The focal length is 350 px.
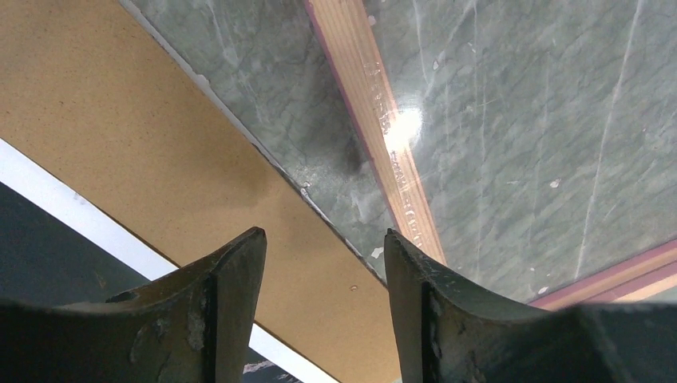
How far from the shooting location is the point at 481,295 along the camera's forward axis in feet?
0.257

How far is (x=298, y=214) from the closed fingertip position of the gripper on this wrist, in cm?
2.9

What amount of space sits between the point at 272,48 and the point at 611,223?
24.2 cm

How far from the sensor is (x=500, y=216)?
0.675 feet

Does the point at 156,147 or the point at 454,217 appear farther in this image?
the point at 454,217

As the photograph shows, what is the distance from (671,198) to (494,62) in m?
0.178

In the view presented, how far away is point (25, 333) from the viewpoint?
39mm

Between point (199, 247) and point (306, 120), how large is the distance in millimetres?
83

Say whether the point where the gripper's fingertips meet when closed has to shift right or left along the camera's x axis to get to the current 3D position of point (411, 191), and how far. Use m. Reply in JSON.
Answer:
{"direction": "right", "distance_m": 0.045}

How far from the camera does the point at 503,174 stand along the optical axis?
0.624ft

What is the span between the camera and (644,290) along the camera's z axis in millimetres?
271

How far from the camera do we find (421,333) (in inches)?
3.27

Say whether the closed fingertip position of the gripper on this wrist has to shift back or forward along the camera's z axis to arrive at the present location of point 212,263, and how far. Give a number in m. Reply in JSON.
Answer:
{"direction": "back", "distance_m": 0.050}

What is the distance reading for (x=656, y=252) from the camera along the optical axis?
0.255m

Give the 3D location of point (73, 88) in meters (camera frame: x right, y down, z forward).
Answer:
(-0.097, -0.039, 0.126)

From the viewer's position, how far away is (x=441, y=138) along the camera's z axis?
0.561 feet

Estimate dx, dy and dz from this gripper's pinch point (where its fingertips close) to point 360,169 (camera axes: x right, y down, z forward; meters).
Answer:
(0.017, -0.029, 0.022)

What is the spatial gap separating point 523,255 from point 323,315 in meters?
0.137

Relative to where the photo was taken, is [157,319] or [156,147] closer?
[157,319]

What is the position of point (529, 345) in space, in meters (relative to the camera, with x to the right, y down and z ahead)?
(0.024, 0.019, 0.043)

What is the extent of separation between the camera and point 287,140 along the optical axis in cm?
15.6

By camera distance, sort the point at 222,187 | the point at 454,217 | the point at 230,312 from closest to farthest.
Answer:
the point at 230,312 → the point at 222,187 → the point at 454,217

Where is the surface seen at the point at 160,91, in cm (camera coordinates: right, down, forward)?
(-6.8, -3.9, 13.2)

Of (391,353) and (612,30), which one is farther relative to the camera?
(391,353)

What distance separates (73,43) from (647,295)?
0.399 meters

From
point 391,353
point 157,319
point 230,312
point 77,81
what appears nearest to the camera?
point 157,319

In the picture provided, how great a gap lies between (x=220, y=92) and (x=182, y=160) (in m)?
0.034
